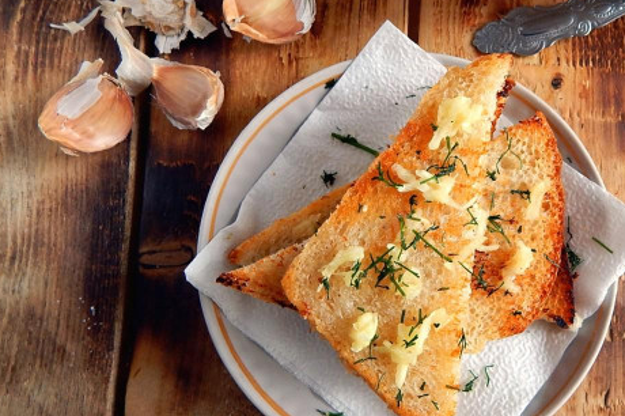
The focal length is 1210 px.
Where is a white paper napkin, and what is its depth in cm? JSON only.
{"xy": [315, 362], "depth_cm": 48.0}
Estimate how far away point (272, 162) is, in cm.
48.9
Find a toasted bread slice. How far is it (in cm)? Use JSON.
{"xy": [406, 252], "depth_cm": 45.5}
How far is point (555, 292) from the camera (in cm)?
47.8
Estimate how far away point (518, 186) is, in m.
0.477
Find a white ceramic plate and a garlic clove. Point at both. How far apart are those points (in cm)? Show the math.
White ceramic plate: at (275, 377), depth ~ 48.1 cm
Garlic clove: at (87, 112), depth ~ 49.5 cm
Gap in the image plane ~ 13.3 cm
Depth gap = 49.5 - 48.1 = 1.4 cm
Distance = sqrt(gap in the image plane**2 + depth gap**2) = sqrt(13.3**2 + 1.4**2) = 13.4 cm
